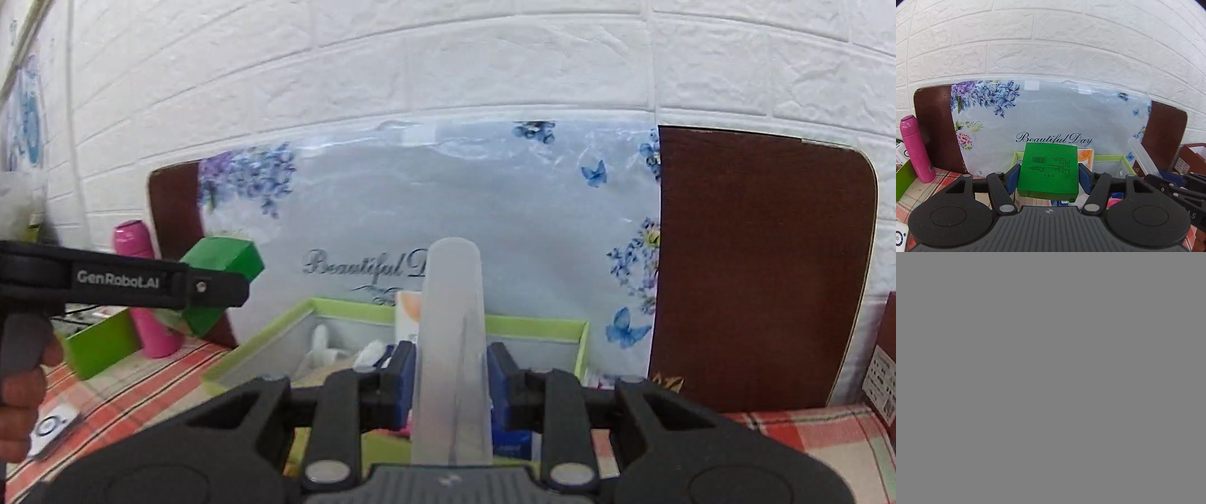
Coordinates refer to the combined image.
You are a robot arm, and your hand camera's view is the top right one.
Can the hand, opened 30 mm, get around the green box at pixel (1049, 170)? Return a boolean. false
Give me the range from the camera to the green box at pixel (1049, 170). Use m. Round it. 0.14
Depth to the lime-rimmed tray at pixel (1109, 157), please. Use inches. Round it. 13
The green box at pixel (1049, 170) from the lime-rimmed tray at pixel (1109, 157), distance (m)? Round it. 0.26
